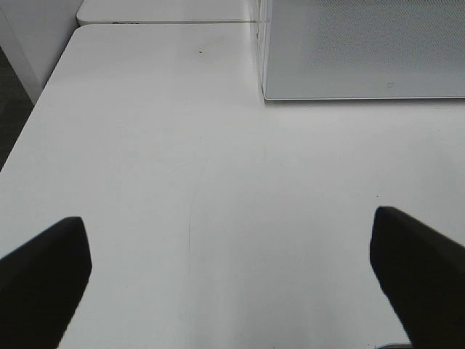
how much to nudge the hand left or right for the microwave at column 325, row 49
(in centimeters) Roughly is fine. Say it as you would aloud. Right: thirteen centimetres
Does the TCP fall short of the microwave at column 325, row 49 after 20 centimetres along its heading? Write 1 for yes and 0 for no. 1
